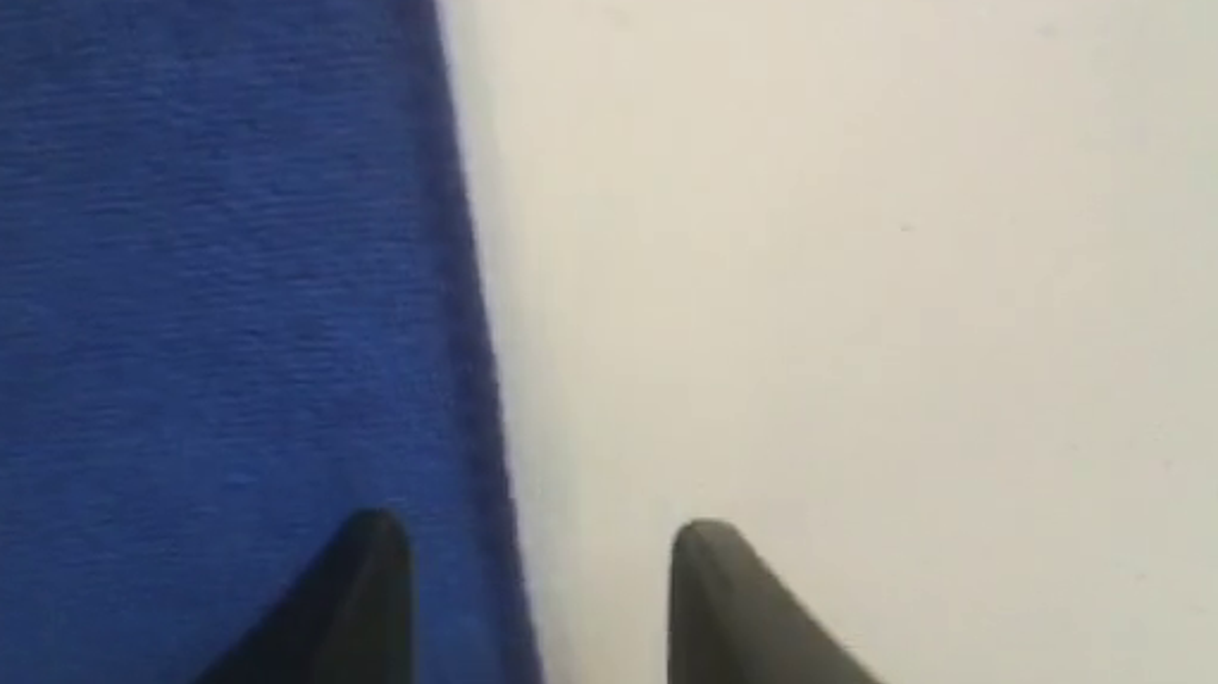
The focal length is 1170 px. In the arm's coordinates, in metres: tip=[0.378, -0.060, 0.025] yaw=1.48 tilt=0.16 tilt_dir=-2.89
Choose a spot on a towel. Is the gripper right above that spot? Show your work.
Towel: at (89, 251)
Going straight down, the gripper lands at: (536, 545)
Offset right in the image ≈ -0.050 m
Offset up in the image ≈ 0.033 m
Image right, in the arm's axes = (cos(yaw), sin(yaw)) = (cos(1.48), sin(1.48)) = (0.091, 0.996)
Image up, in the arm's axes = (-sin(yaw), cos(yaw)) = (-0.996, 0.091)
Move = offset right × image right + offset up × image up = -0.050 × (0.091, 0.996) + 0.033 × (-0.996, 0.091) = (-0.037, -0.047) m
New position = tip + move = (0.378, -0.060) + (-0.037, -0.047) = (0.341, -0.107) m
Length of the move = √((-0.037)² + (-0.047)²) = 0.060 m
Lined up (within 0.02 m)? 0.060 ≥ 0.02, so no
